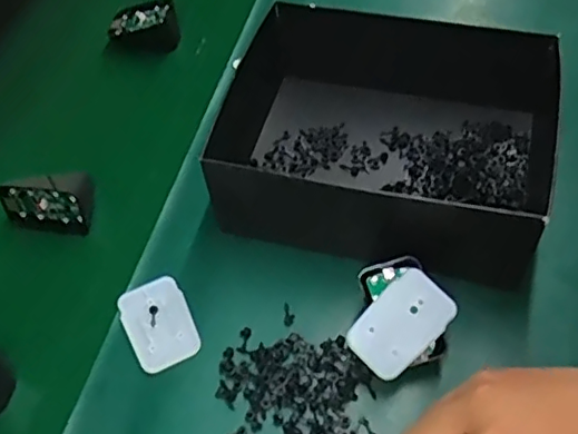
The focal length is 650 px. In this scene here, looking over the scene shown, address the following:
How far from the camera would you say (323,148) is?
1.818ft

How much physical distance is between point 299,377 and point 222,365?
0.054m

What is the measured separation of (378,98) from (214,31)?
0.339 metres

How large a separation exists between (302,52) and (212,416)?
32.0cm

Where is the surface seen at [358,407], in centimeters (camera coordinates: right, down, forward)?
(4.5, 12.3, 42.3)

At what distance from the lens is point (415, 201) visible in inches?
16.35

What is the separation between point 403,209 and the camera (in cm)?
42.7

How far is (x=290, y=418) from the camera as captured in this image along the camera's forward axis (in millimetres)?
422

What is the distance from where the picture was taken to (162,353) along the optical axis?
1.488 feet

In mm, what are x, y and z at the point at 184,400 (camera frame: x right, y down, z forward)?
(-69, 121, 435)

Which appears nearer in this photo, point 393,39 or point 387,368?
point 387,368

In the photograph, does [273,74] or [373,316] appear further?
[273,74]

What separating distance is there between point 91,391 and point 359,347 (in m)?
0.182

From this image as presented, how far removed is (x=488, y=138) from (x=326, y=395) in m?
0.260

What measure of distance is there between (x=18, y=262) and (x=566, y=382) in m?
0.407

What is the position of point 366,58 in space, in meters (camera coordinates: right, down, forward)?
(0.067, -0.137, 0.563)

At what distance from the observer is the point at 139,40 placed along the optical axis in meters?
0.652

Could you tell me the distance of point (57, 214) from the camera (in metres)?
0.531

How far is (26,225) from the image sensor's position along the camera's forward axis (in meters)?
0.537

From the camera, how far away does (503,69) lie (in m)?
0.524

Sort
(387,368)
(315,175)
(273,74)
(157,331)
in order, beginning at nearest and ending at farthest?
1. (387,368)
2. (157,331)
3. (315,175)
4. (273,74)

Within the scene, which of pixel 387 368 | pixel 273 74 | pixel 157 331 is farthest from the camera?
pixel 273 74
